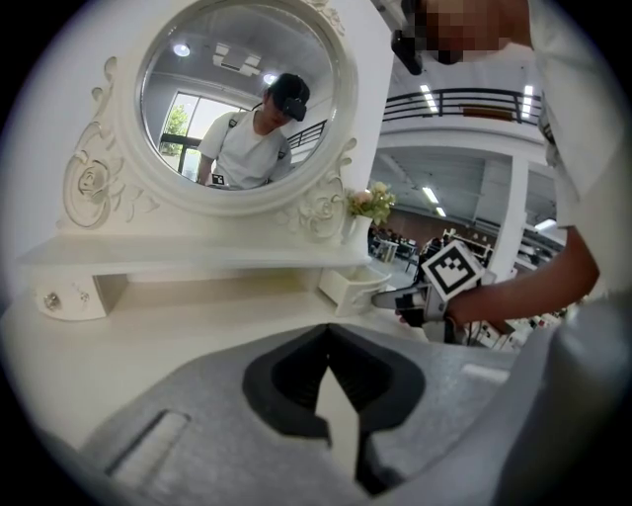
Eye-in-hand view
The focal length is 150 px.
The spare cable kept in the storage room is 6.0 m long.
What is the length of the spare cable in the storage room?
The spare cable is 6.0 m long.
Where along the depth axis is the drawer at 351,288, counting from the camera? I need it in metres. Digits only.
0.261
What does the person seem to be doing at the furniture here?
They seem to be using a hand-held gripper to open or close a small drawer on a white dressing table.
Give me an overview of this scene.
A white dressing table with a round, ornately framed mirror stands in a large indoor space with a railed upper level. A person in a white top is working at it with a gripper that carries a black and white square marker, and their reflection shows a dark cap and a headset. A small vase of flowers stands beside the mirror, and the jaws of another gripper are in the foreground.
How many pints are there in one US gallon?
Eight pints
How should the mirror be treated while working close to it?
Keep the hard gripper parts clear of the glass so it doesn't get scratched or cracked.
